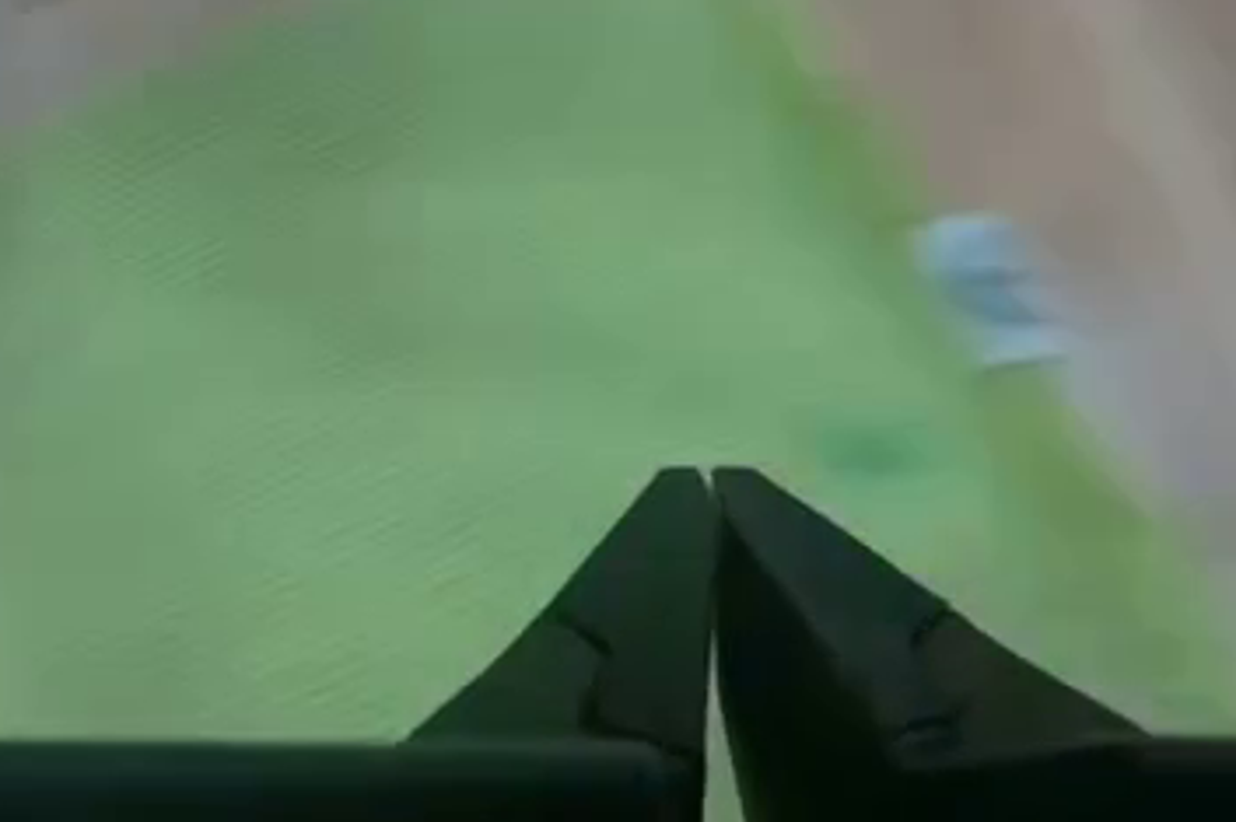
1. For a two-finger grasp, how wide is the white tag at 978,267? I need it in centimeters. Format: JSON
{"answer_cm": 1.2}
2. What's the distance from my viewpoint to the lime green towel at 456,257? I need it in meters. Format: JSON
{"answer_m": 0.172}
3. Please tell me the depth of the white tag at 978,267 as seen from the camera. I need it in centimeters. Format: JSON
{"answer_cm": 16.0}
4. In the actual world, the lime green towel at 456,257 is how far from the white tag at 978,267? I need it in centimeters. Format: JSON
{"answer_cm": 7.6}
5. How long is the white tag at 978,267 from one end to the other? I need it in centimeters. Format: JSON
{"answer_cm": 2.3}
